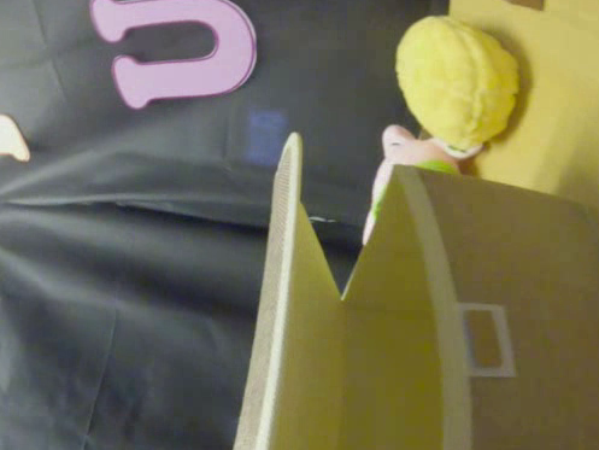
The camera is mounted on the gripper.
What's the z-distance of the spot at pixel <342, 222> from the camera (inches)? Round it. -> 38 inches from the camera.
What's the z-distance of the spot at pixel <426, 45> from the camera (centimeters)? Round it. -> The spot at pixel <426, 45> sits about 36 centimeters away.
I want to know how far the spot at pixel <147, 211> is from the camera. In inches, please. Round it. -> 39 inches or so.
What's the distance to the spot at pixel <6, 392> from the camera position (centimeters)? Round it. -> Approximately 69 centimeters.
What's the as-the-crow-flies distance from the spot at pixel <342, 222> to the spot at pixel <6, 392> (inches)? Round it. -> About 39 inches.
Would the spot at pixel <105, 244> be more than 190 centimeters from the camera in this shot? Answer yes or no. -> no
